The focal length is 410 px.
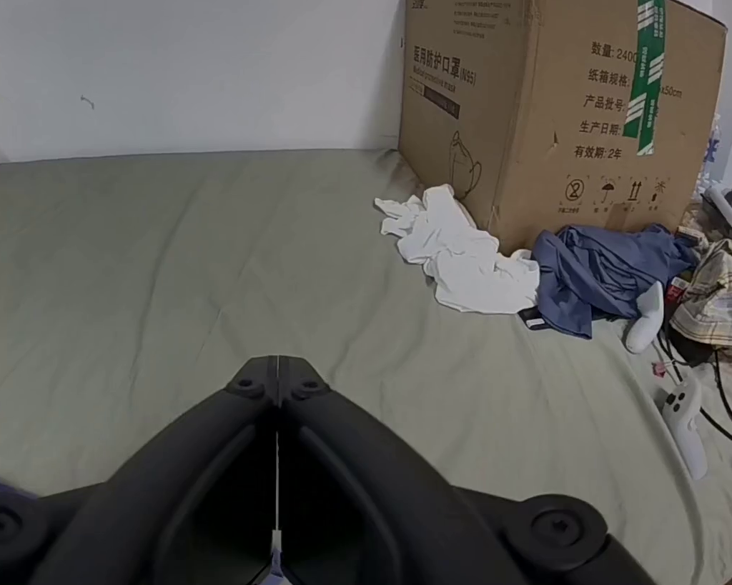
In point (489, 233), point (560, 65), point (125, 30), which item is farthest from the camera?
point (125, 30)

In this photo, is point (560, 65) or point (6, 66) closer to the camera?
point (560, 65)

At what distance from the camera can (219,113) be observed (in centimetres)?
99.8

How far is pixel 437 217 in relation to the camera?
0.71 m

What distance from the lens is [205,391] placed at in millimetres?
428

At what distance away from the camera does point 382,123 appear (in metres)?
1.12

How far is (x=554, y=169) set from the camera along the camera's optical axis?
604 mm

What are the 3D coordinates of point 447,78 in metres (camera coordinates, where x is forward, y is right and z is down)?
(0.752, 0.186, -0.426)

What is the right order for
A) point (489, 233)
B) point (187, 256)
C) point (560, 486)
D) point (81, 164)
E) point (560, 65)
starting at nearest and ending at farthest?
point (560, 486), point (560, 65), point (187, 256), point (489, 233), point (81, 164)

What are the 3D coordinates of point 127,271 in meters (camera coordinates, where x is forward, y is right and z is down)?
(0.568, -0.373, -0.020)

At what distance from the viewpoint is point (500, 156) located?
1.993ft

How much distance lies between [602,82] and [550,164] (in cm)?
16.1

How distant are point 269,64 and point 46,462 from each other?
1.03 m

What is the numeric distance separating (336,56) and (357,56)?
61 mm

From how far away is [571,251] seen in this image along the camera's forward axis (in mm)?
656

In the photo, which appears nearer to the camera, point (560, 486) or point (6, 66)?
point (560, 486)

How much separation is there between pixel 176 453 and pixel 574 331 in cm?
59.7

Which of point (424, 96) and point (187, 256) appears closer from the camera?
point (187, 256)

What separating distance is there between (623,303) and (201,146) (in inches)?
43.16

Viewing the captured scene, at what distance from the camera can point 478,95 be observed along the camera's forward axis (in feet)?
2.10

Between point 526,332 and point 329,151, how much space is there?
76.1cm

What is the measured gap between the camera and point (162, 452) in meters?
0.07

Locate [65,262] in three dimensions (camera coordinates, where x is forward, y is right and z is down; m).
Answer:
(0.556, -0.499, -0.027)
